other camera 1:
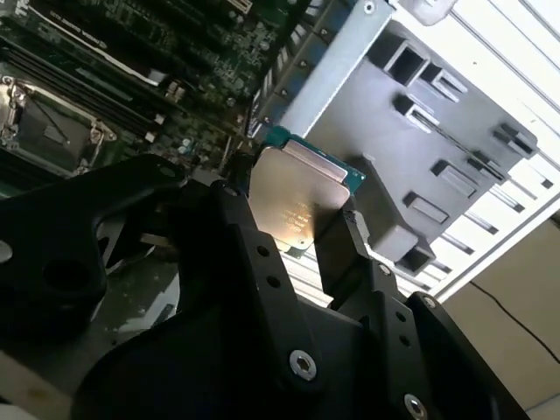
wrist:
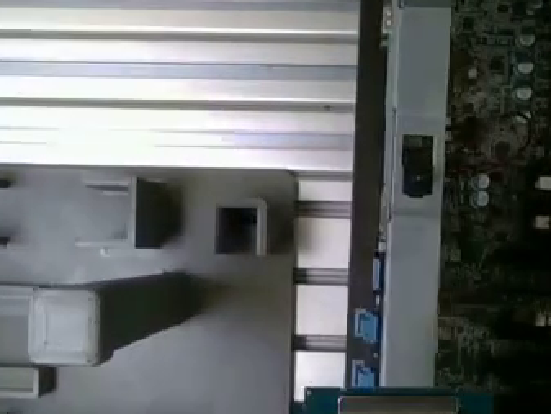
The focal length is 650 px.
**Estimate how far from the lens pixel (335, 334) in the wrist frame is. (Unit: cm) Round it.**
Roughly 38 cm.

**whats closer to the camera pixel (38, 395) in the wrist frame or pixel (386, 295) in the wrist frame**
The nearer one is pixel (386, 295) in the wrist frame.

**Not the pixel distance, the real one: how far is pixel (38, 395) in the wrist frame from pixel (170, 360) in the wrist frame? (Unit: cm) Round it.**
They're about 8 cm apart.

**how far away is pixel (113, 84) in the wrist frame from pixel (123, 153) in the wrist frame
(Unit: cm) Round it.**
Close to 4 cm.

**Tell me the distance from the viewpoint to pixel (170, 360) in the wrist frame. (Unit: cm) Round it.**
Roughly 38 cm.

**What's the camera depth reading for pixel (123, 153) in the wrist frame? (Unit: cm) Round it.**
Close to 40 cm.

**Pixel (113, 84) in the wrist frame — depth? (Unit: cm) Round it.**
The depth is 40 cm.

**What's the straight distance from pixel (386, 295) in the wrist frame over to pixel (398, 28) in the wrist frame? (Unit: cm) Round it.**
9 cm or so.

